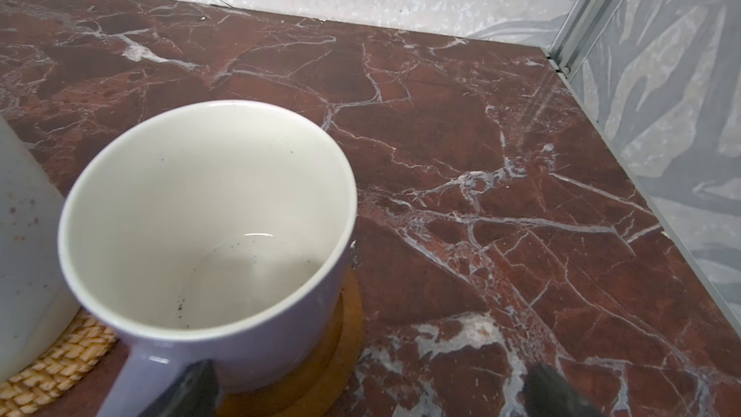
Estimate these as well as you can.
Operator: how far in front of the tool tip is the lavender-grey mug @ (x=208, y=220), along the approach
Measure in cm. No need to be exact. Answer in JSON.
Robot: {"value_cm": 6}
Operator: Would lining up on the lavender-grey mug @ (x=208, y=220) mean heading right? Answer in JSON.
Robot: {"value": false}
